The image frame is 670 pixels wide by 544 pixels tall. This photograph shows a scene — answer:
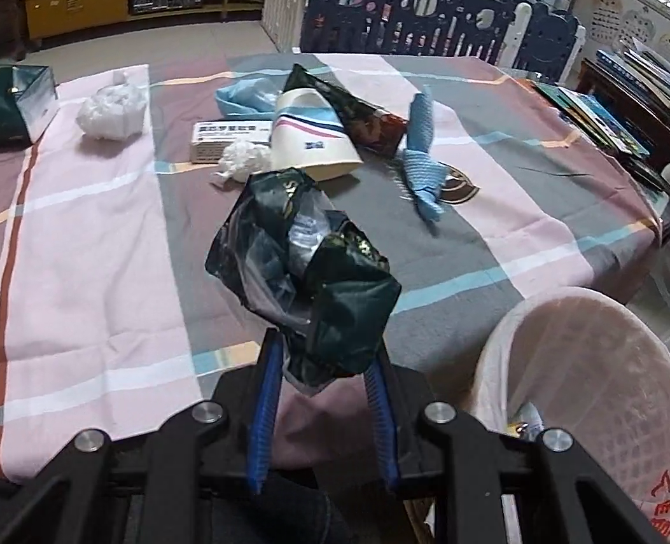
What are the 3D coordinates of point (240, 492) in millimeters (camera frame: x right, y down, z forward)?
(-18, 44, 66)

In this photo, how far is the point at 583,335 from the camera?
0.351 meters

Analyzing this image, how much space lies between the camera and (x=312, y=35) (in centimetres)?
142.0

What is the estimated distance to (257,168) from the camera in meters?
0.341

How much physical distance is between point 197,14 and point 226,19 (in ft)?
0.732

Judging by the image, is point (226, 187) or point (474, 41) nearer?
point (226, 187)

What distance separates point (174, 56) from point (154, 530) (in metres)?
1.962

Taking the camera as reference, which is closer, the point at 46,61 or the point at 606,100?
the point at 606,100

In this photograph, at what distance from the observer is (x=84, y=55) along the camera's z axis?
4.805 ft

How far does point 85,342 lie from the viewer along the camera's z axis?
0.741 ft

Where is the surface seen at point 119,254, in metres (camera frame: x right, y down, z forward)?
(-0.171, -0.012, 0.278)

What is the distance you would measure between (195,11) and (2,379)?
91.45 inches

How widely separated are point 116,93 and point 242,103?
5.54 inches

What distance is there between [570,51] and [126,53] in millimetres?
2596

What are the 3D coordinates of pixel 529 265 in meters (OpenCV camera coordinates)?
(0.193, -0.004, 0.355)

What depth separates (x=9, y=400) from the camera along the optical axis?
7.21 inches

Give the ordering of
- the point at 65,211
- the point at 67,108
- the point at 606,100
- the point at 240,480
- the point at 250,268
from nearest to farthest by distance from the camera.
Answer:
the point at 240,480 → the point at 250,268 → the point at 65,211 → the point at 67,108 → the point at 606,100

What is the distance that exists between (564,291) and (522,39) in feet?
6.748

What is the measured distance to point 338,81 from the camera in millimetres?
531

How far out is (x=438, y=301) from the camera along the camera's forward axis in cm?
30.7

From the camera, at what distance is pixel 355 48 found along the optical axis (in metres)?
1.528

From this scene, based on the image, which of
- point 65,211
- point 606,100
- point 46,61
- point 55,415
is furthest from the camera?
point 46,61

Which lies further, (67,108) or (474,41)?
(474,41)
